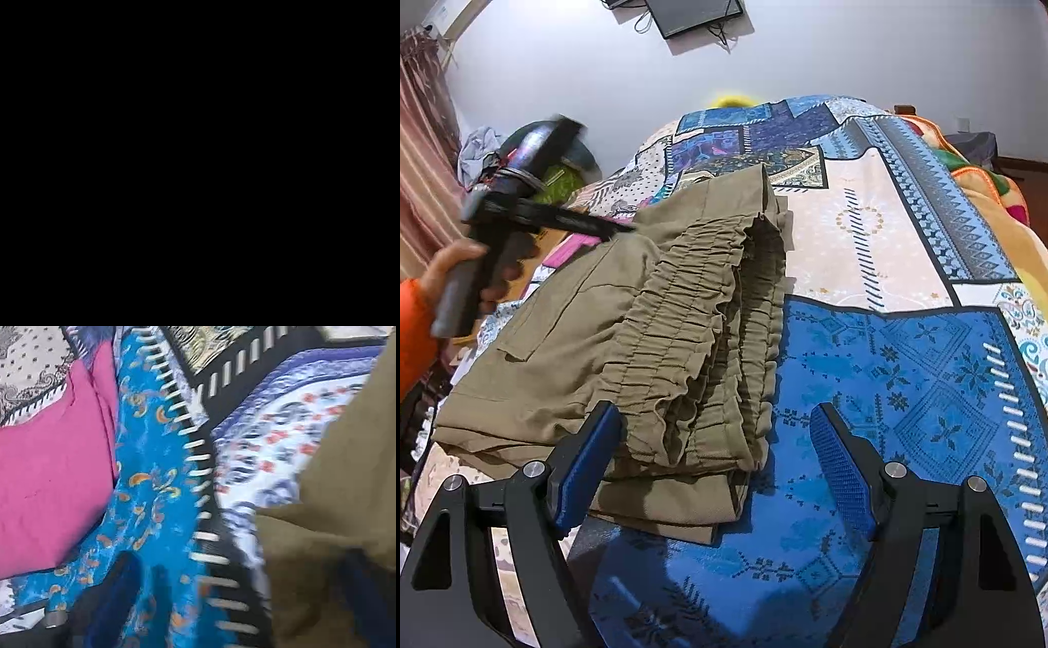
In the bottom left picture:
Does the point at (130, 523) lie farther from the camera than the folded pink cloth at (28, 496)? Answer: no
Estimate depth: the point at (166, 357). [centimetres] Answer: about 19.0 cm
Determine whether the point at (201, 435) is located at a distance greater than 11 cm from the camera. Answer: yes
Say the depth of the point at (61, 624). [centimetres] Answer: about 7.3 cm
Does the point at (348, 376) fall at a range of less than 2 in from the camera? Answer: no
